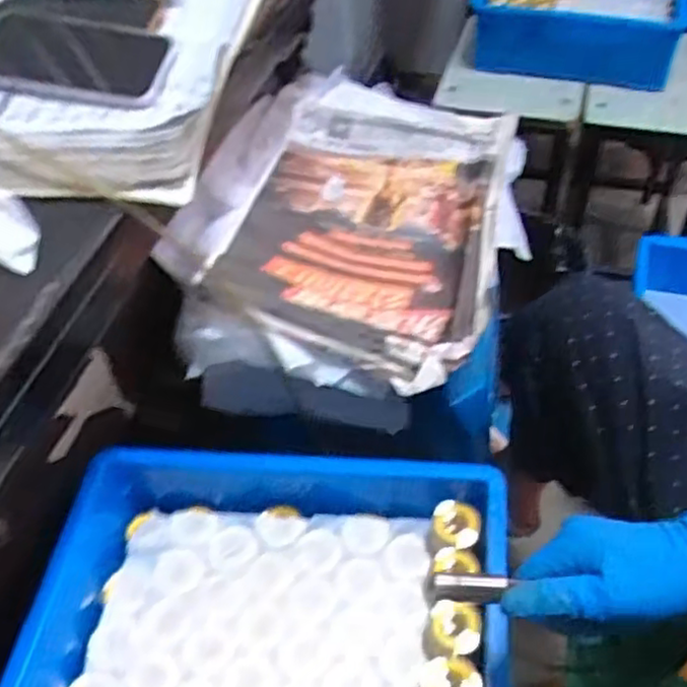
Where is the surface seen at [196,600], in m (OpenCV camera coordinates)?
(-0.118, 0.207, 0.556)

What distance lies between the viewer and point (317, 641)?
52.4cm

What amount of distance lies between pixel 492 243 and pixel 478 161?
0.118 m

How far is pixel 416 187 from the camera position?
0.769 meters

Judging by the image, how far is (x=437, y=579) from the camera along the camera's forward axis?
35.0 centimetres

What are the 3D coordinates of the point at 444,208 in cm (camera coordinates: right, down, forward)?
(11.1, -14.6, 75.4)

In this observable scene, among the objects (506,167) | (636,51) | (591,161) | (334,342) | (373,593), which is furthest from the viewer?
(591,161)

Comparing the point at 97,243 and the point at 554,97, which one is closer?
the point at 97,243

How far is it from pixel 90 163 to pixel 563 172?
116.0 cm

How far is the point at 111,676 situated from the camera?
0.527m

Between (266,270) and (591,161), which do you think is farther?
(591,161)

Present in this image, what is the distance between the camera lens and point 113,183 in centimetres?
50.0

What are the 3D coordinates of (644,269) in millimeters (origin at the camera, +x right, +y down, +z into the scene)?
(481, -118, 1071)

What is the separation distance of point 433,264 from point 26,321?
0.399 m

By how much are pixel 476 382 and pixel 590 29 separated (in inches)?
26.37

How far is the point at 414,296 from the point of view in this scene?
67.8 cm

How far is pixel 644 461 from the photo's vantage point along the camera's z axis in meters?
0.515

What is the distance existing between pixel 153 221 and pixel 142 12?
275mm

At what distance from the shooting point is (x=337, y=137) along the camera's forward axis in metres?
0.816

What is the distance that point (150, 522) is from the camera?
60.5cm

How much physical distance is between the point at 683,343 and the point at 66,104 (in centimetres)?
52.0

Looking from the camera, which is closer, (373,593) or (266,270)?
(373,593)

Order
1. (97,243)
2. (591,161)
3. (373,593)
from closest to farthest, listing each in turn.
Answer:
(97,243), (373,593), (591,161)
